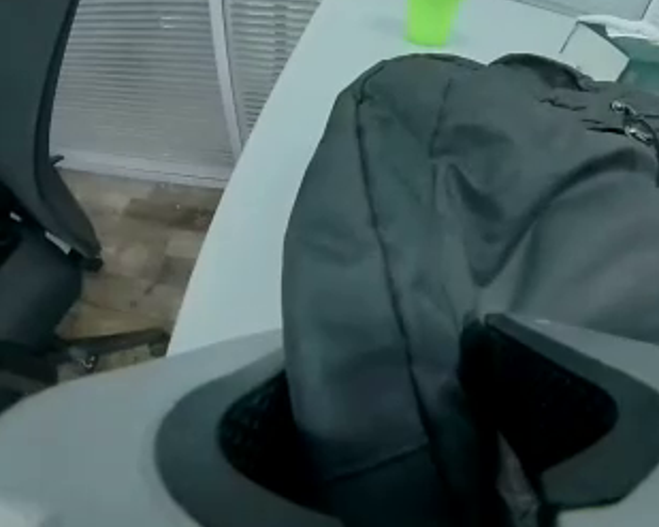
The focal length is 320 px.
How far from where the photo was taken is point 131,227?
3.462 feet

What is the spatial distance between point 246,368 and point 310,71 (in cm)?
22.6

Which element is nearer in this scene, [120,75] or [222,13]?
[222,13]

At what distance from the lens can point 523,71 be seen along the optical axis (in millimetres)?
148

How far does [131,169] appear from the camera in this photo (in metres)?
1.104

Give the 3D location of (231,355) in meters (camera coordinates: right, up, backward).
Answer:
(-0.029, -0.027, -0.100)

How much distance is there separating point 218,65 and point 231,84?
6.3 centimetres

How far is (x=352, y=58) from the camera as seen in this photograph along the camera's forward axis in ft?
0.806

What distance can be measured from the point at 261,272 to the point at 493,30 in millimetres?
444

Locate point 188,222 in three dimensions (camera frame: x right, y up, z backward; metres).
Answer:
(-0.471, 0.118, -1.078)

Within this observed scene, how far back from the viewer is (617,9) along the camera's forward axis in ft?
1.347

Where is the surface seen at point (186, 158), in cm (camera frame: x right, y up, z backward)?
(-49.5, 32.7, -104.9)

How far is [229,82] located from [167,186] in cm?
54.8

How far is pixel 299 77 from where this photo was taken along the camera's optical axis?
224 mm

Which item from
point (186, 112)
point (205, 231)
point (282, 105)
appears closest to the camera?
point (282, 105)

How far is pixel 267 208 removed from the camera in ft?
0.521

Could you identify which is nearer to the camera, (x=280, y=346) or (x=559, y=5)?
(x=280, y=346)

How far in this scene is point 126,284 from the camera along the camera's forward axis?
0.947 metres

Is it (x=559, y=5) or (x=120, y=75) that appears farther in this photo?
(x=120, y=75)

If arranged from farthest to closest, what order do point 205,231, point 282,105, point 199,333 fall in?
1. point 205,231
2. point 282,105
3. point 199,333

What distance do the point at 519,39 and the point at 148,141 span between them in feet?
3.636

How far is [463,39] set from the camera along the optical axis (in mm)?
294

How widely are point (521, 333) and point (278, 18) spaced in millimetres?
796
